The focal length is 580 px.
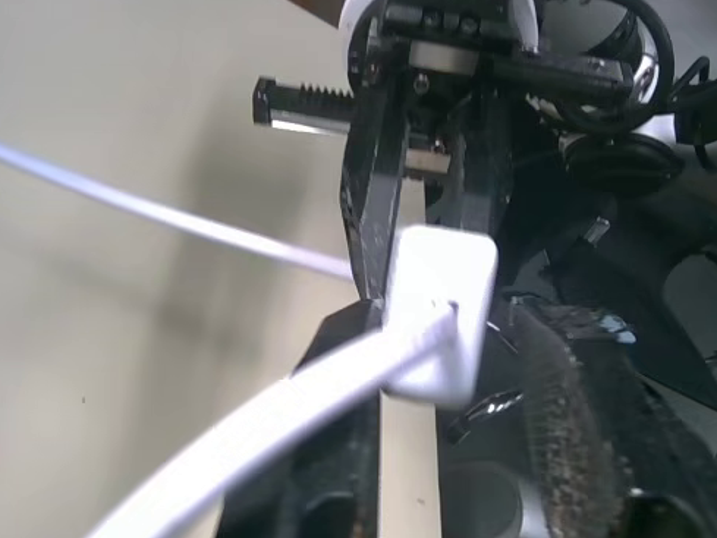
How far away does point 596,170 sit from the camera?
0.320 meters

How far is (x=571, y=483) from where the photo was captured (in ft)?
0.239

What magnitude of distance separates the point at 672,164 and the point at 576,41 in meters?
0.096

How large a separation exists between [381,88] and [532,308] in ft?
0.319

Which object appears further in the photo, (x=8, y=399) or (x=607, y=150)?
(x=607, y=150)

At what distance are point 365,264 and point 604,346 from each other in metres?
0.067

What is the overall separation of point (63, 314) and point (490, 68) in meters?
0.175

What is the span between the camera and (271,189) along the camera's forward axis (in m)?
0.332

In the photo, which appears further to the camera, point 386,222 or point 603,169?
point 603,169

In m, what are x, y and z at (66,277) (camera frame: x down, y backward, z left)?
(0.003, -0.232, 0.113)

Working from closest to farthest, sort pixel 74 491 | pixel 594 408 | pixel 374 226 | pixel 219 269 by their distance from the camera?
pixel 594 408 → pixel 374 226 → pixel 74 491 → pixel 219 269

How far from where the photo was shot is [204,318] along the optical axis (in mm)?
251

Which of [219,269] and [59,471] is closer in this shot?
[59,471]

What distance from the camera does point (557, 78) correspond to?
165 millimetres

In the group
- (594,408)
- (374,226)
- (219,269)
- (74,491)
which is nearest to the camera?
(594,408)

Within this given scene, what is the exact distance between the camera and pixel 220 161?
1.073 ft

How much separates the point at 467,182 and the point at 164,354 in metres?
0.142

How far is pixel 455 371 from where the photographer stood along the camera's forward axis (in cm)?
8.3

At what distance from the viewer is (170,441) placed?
20.9 cm

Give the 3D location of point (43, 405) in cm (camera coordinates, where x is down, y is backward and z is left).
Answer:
(4.5, -19.6, 10.3)

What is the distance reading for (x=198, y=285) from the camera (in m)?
0.261

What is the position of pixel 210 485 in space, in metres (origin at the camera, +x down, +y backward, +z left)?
(0.025, -0.067, 0.017)

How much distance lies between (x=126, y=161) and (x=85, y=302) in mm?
89
